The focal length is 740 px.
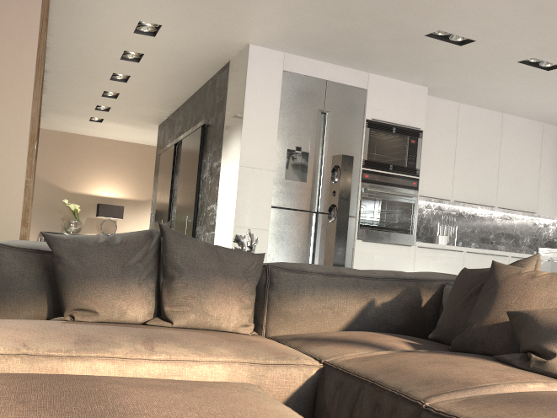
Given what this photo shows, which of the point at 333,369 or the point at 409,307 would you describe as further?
the point at 409,307

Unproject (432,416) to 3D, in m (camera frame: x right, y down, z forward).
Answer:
(0.35, 0.48, 1.67)

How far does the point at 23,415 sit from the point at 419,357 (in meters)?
1.39

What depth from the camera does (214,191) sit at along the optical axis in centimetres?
696

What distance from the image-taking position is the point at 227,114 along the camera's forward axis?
6.78 meters

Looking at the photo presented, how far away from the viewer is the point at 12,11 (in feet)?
16.6

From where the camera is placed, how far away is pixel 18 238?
5.01 metres

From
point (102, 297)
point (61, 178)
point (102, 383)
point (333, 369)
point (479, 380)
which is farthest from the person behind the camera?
point (61, 178)

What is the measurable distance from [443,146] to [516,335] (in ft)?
18.1

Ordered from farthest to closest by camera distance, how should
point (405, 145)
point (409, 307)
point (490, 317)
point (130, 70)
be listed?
point (130, 70) → point (405, 145) → point (409, 307) → point (490, 317)

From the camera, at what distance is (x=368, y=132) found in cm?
684

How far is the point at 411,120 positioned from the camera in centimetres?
706

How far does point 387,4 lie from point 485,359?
3448 mm

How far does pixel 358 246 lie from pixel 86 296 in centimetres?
435

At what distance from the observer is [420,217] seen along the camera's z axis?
781 cm

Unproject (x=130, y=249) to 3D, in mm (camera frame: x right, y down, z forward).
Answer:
(-545, 152, 2754)

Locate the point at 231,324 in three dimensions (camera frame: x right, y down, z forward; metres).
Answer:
(-0.18, 0.43, 2.75)

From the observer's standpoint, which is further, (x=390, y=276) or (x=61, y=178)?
(x=61, y=178)

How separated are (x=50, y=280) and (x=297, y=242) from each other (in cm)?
382

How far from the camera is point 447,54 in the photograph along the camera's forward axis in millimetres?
6058

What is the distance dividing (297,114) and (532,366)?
4720 mm

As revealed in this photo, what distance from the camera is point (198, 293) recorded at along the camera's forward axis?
2.70m

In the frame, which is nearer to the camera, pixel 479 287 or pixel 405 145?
pixel 479 287
